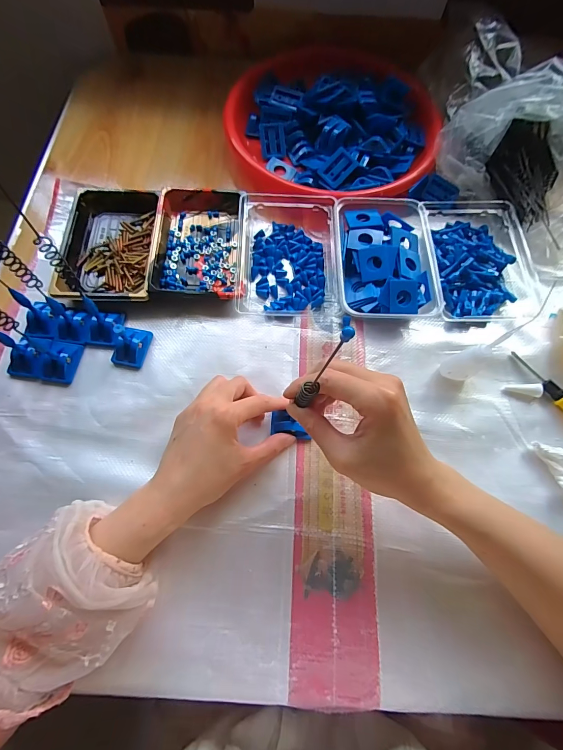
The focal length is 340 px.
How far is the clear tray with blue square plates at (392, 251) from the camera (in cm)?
41.3
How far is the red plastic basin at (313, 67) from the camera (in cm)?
49.3
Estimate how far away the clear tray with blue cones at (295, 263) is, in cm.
41.9
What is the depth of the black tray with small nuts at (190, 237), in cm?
42.1
